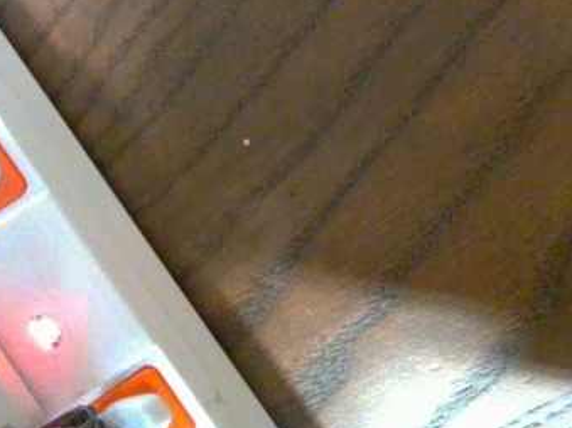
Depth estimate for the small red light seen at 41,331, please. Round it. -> ~10 centimeters.
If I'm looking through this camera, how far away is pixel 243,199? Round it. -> ~11 centimeters.
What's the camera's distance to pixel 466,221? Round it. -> ~10 centimeters.
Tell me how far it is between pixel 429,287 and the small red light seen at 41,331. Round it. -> ~7 centimeters.
